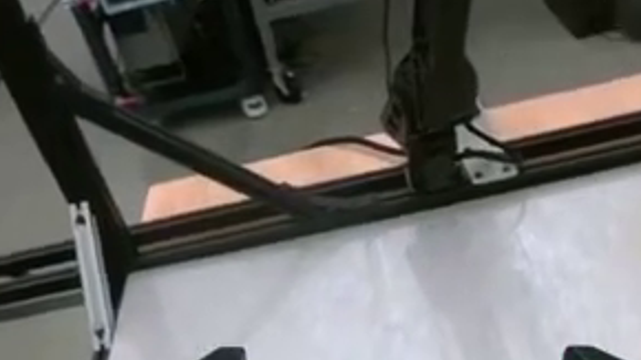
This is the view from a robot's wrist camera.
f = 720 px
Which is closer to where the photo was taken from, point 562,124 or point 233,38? Between point 233,38 and point 562,124, the nearer to the camera turns out to be point 562,124.
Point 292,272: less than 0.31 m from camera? no
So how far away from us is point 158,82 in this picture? Along the camera's viewing axis, point 158,82 is 3.04 m out.
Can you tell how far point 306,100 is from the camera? The camera is separated from point 306,100 by 2.97 m.
